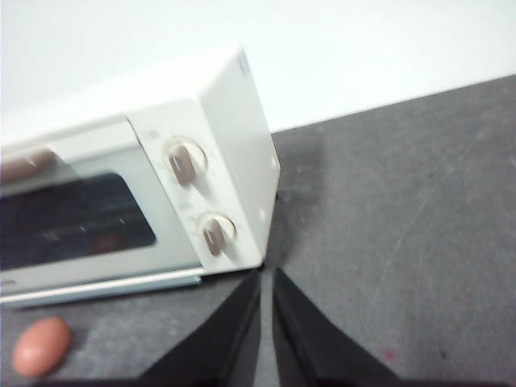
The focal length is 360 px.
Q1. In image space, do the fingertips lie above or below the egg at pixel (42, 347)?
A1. Above

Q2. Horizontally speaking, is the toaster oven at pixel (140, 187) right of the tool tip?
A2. Nope

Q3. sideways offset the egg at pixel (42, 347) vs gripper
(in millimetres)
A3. 213 mm to the left

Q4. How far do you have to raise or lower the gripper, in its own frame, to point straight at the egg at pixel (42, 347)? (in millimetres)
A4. 192 mm down

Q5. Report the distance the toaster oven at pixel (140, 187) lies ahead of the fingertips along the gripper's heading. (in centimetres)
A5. 20.6 cm

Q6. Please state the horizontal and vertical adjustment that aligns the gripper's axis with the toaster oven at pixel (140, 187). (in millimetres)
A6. 113 mm to the left, then 43 mm down

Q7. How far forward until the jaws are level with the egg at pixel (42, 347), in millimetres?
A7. 167 mm

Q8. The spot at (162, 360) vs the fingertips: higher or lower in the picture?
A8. Lower

